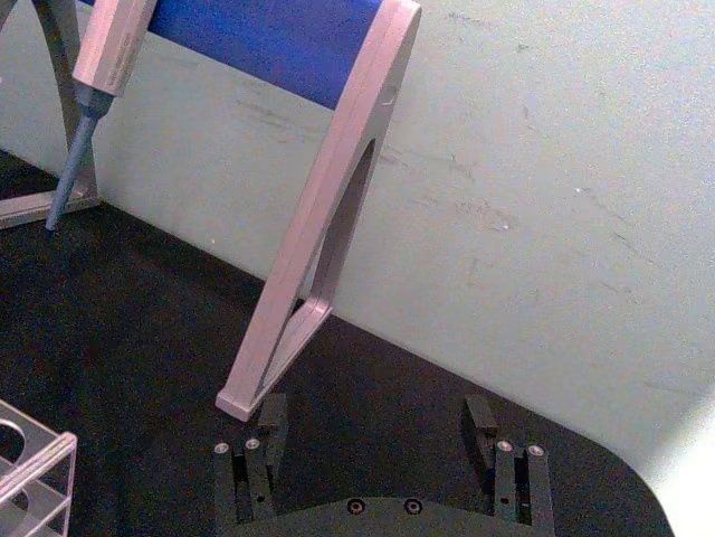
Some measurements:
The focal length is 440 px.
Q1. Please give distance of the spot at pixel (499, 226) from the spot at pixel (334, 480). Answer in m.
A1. 0.247m

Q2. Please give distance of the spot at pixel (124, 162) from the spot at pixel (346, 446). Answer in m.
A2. 0.377m

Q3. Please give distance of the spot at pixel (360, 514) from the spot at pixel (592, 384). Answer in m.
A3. 0.387m

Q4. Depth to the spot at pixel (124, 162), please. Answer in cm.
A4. 47.1cm

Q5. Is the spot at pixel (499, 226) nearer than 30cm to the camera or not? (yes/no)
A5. no

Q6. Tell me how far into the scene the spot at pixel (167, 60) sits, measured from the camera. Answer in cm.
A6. 42.2cm

